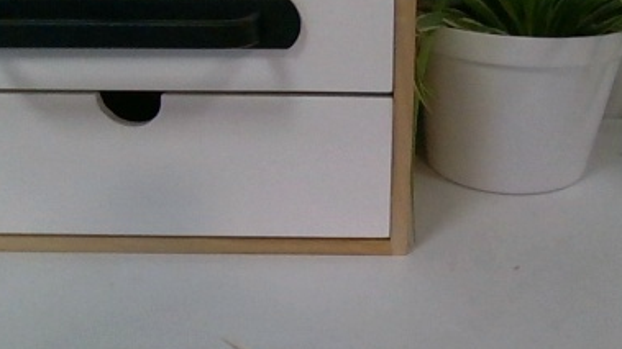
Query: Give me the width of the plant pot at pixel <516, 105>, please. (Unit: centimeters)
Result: 13.7 cm.
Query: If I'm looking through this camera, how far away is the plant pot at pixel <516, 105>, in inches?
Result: 19.0 in.
